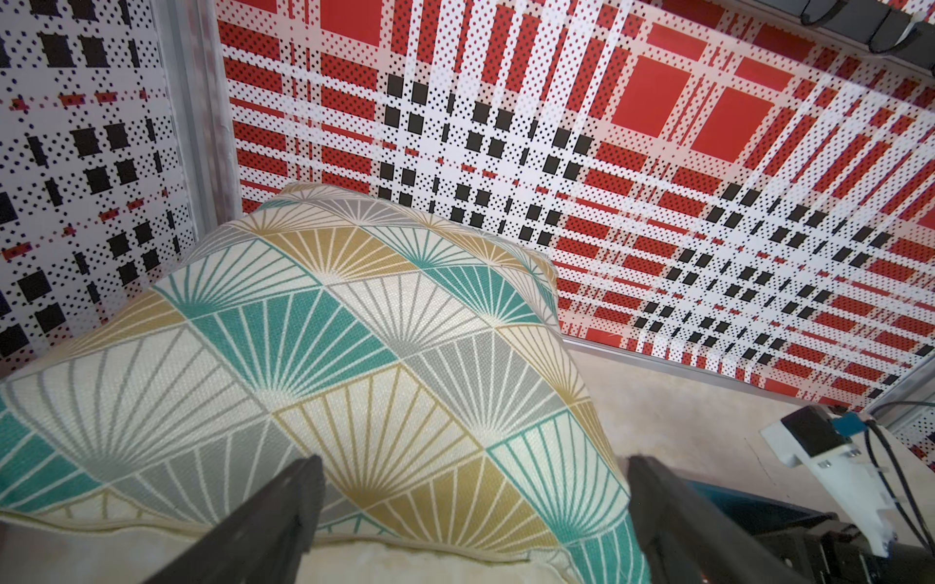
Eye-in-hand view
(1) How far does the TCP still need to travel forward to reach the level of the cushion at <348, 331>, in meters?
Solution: The cushion at <348, 331> is 0.116 m ahead.
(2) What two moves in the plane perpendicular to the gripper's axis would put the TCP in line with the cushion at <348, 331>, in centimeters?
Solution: Move the gripper 8.0 cm left and 3.1 cm down.
